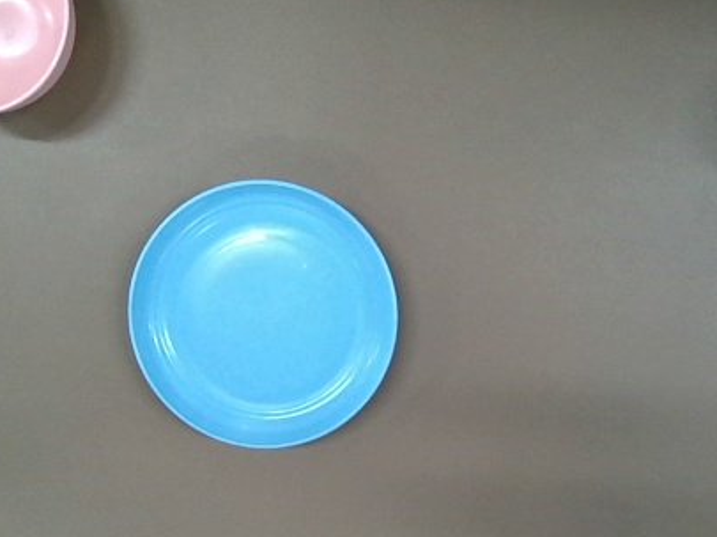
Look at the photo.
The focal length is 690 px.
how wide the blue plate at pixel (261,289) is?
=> The blue plate at pixel (261,289): about 0.200 m.
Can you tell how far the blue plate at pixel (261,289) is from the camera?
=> Close to 0.521 m.
